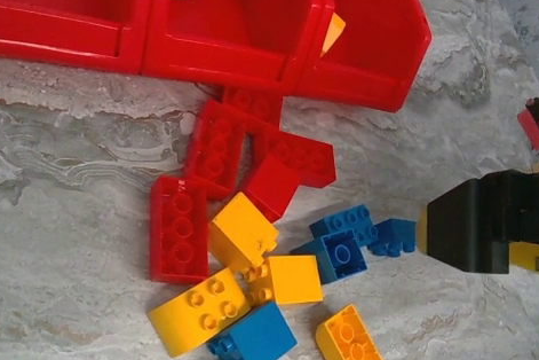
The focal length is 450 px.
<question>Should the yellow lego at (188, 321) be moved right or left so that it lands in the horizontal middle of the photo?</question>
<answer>right</answer>
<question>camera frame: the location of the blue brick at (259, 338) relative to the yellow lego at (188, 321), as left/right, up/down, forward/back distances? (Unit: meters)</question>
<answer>right by 0.042 m, down by 0.011 m, forward by 0.006 m</answer>
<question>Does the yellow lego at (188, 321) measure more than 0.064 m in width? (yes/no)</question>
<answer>no</answer>
